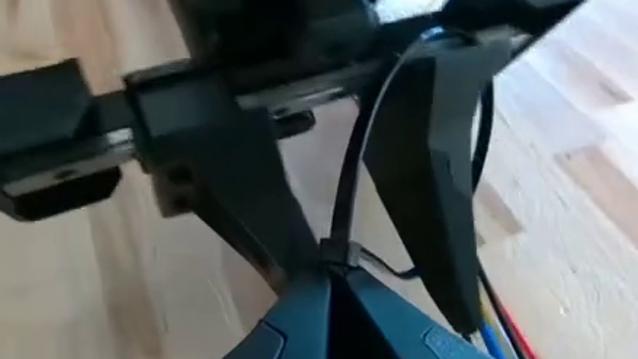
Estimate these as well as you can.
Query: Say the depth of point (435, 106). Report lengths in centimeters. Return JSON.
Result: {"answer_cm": 13.1}
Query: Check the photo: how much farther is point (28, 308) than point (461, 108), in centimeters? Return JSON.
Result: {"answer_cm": 2.4}
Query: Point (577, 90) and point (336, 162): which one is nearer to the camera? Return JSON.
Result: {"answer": "point (336, 162)"}
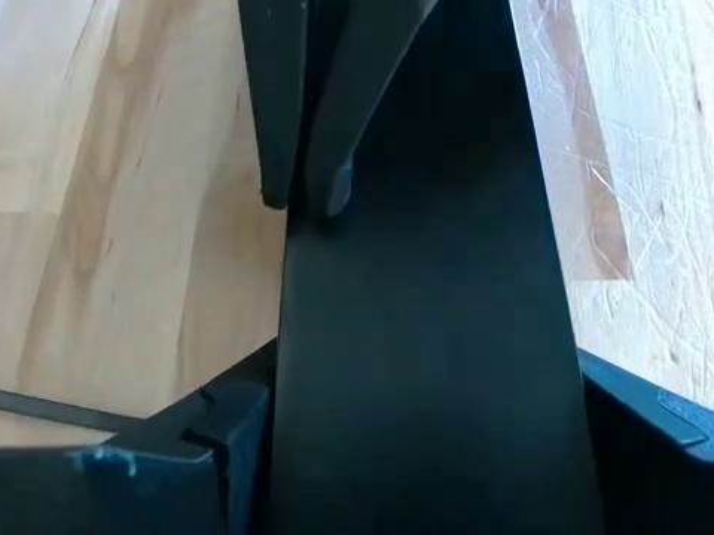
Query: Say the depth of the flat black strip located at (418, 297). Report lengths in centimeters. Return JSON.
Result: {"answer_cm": 8.2}
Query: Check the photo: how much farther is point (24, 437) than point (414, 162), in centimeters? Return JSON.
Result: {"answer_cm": 3.1}
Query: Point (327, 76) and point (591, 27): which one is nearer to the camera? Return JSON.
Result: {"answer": "point (327, 76)"}
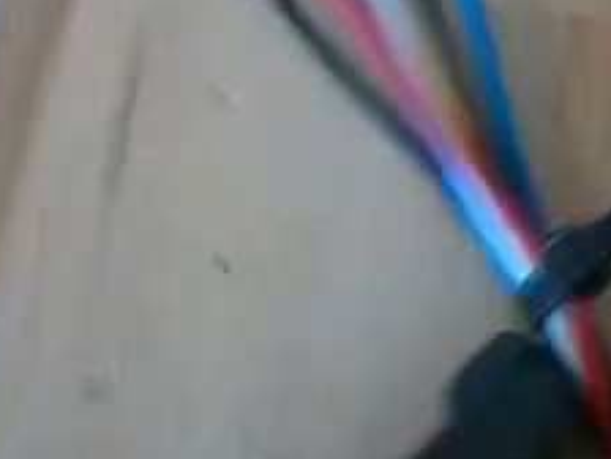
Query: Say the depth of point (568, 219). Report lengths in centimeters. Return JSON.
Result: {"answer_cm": 8.7}
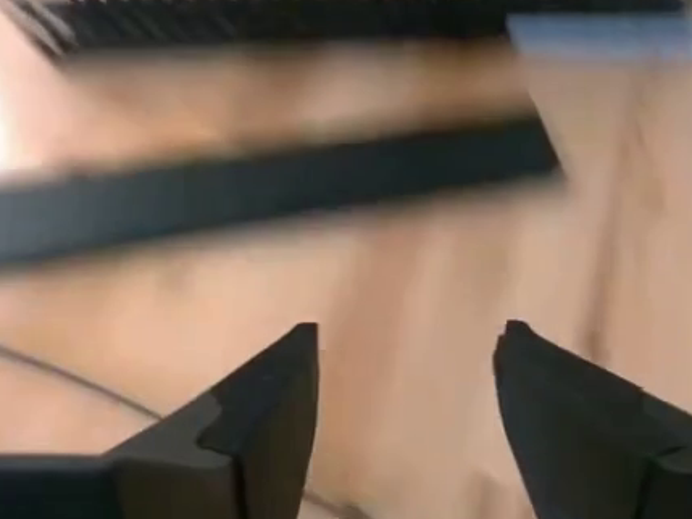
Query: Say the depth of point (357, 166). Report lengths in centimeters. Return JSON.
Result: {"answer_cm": 26.8}
